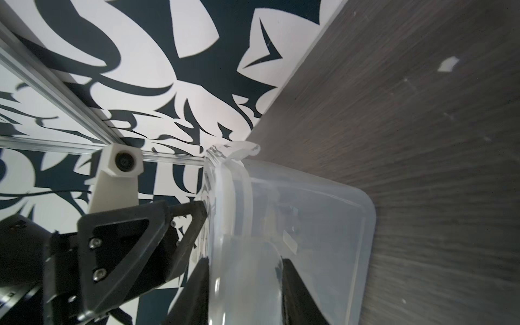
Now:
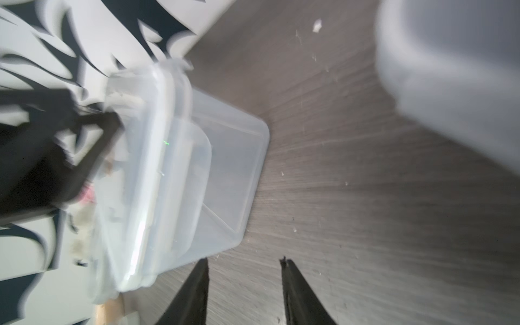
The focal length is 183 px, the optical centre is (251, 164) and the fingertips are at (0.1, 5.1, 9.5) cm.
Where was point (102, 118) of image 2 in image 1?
[192, 208]
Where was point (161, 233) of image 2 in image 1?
out of view
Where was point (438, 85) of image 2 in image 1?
out of view
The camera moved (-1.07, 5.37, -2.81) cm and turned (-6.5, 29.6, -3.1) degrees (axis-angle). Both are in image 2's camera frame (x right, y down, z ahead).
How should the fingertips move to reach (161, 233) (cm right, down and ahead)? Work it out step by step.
In image 1: out of view, so can't triangulate
Depth ≈ 12.6 cm
Right of the camera ≈ -6.2 cm
Down from the camera ≈ 4.5 cm
From the fingertips = (right, down, depth) − fingertips = (-6.2, 4.5, 12.6) − (0.1, 5.1, 9.5) = (-6.3, -0.6, 3.1) cm
Between the fingers? no
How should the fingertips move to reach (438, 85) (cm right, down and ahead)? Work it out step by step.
In image 1: out of view, so can't triangulate
Depth ≈ 10.3 cm
Right of the camera ≈ 10.6 cm
Down from the camera ≈ -4.1 cm
From the fingertips = (right, down, depth) − fingertips = (10.6, -4.1, 10.3) − (0.1, 5.1, 9.5) = (10.5, -9.2, 0.8) cm
Between the fingers? no
